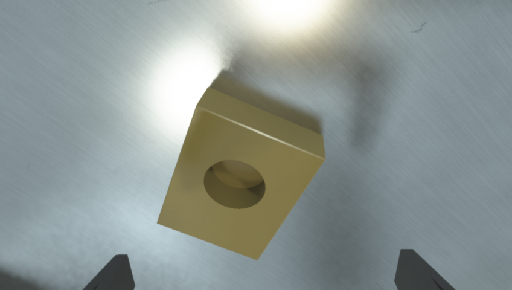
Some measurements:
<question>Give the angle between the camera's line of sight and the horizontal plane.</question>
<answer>About 57°</answer>
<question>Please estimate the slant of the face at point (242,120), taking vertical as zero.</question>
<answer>About 0°</answer>
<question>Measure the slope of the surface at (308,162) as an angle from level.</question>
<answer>About 0°</answer>
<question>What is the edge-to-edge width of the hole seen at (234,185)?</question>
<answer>About 2.7 centimetres</answer>
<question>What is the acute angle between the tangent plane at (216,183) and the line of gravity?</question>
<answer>About 0°</answer>
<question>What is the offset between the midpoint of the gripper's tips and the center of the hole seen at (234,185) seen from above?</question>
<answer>About 2.0 centimetres</answer>
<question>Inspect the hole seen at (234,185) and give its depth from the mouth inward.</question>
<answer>About 1.5 centimetres</answer>
